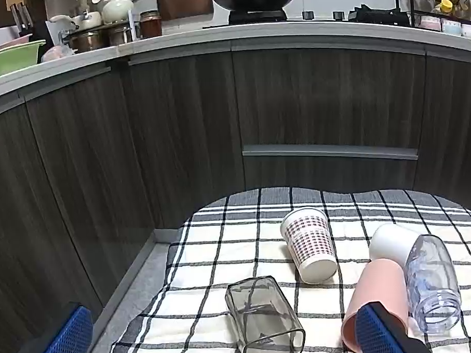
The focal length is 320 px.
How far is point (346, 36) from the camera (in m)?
0.770
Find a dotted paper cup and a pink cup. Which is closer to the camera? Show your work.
Dotted paper cup: at (306, 235), depth ≈ 42.6 cm
Pink cup: at (381, 282), depth ≈ 32.2 cm
Comparison: 32.2 < 42.6
Closer: pink cup
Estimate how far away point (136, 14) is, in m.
1.263
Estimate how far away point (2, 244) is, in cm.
56.1
